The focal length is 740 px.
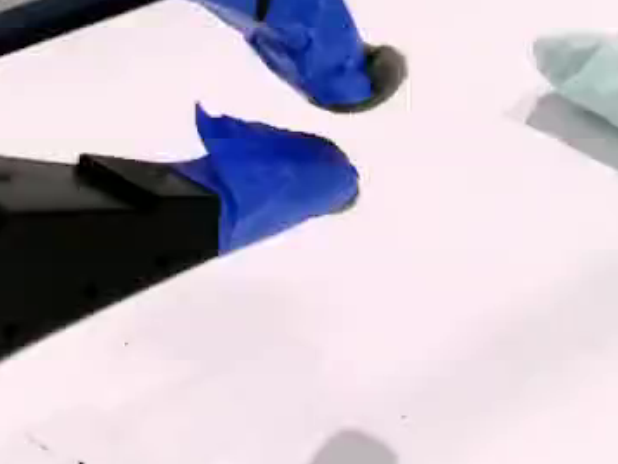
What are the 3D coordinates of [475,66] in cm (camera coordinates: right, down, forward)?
(7.5, -8.2, 32.4)

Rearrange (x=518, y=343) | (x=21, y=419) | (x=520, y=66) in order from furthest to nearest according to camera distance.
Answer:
(x=520, y=66) → (x=21, y=419) → (x=518, y=343)

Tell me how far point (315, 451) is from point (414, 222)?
0.09m

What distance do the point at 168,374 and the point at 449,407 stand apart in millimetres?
75

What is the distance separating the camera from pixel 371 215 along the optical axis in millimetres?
225

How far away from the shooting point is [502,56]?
1.068 feet

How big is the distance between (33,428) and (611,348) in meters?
0.13

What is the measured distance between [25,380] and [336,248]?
0.283ft

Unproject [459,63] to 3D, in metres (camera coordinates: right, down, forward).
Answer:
(0.070, -0.087, 0.338)

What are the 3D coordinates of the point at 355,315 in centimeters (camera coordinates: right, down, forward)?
(1.1, 2.2, 17.9)

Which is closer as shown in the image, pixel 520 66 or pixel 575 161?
pixel 575 161

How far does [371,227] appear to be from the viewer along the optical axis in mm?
217

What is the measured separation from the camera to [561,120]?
237 millimetres

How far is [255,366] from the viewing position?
0.18m

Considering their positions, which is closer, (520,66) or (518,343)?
(518,343)

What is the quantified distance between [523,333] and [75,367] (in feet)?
0.39

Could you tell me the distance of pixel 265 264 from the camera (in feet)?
0.72

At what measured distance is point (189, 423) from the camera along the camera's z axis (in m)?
0.17

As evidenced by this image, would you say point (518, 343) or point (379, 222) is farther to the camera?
point (379, 222)

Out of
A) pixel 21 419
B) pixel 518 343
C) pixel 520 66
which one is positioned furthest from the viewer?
pixel 520 66

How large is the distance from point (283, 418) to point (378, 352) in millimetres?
24

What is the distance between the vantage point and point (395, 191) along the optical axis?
0.23m

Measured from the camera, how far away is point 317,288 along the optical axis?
198 mm
